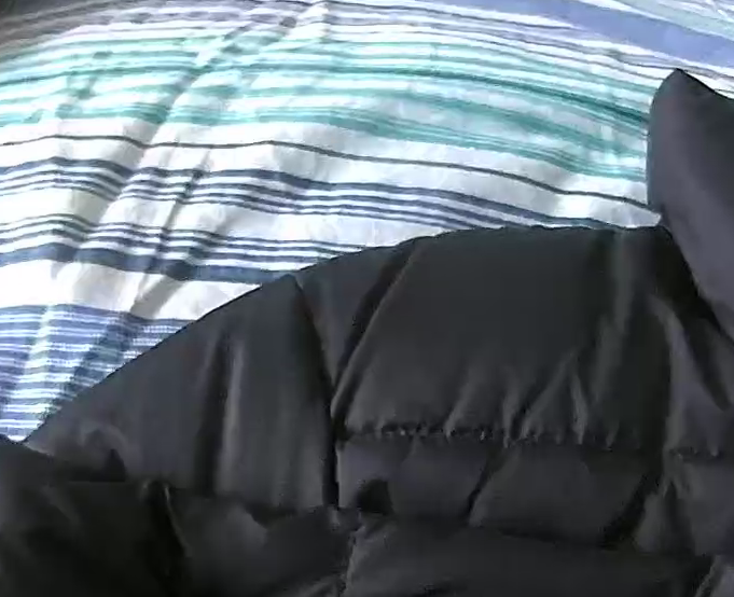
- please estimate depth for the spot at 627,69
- 299 mm.
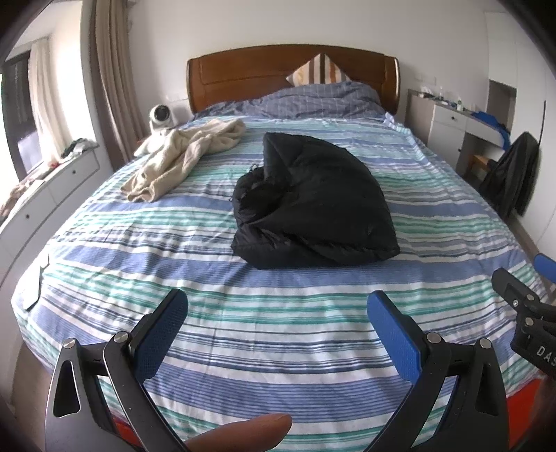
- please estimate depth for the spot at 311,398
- 172 mm.
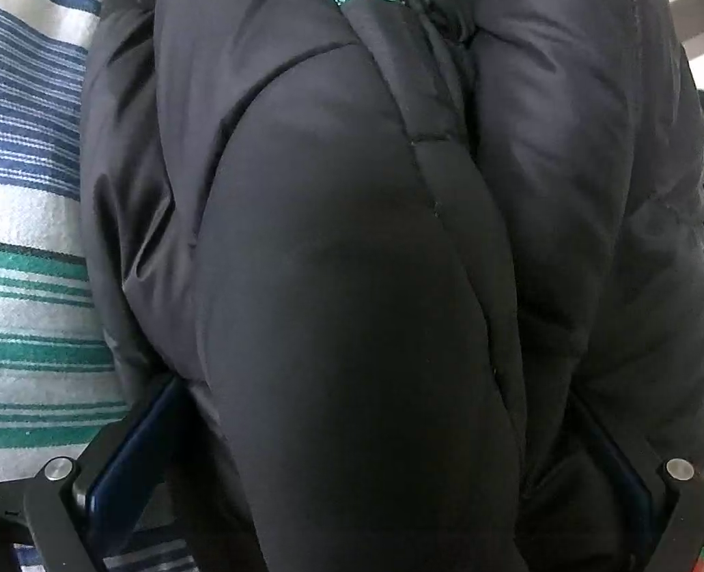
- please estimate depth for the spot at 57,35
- 104 mm.
